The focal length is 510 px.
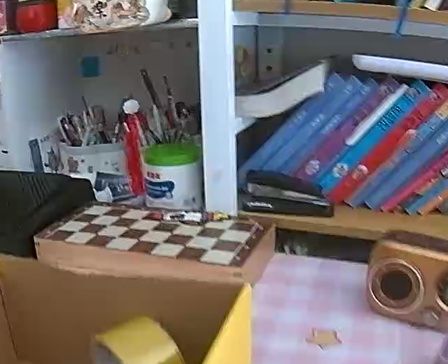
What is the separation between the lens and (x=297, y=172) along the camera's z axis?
741mm

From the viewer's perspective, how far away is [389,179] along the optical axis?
70.2cm

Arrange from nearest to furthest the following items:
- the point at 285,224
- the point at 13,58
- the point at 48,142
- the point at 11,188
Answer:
the point at 285,224
the point at 11,188
the point at 13,58
the point at 48,142

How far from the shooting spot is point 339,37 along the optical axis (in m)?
0.824

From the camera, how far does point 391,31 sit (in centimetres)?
68.3

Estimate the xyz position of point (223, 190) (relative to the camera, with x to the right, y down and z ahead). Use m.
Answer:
(0.000, 0.011, 0.701)

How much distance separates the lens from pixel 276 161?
74.9 centimetres

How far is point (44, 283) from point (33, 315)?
3.9cm

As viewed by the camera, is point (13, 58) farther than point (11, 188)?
Yes

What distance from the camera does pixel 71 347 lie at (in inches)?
17.02

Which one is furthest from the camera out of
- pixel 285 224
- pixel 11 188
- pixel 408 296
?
pixel 11 188

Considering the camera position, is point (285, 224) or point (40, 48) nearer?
point (285, 224)

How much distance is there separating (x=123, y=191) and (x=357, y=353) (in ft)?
1.699

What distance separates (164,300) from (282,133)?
40.6 cm

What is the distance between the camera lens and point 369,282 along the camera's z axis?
0.522 metres

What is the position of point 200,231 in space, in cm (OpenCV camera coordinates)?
(-2.9, 6.2, 64.6)

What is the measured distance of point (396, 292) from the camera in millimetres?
510

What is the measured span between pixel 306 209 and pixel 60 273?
38.9cm

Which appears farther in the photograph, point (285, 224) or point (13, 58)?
point (13, 58)

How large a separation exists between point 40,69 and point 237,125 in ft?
1.452

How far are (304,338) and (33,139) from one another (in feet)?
2.143

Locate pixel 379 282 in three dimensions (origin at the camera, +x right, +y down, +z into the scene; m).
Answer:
(0.162, 0.102, 0.518)

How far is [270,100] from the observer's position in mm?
681
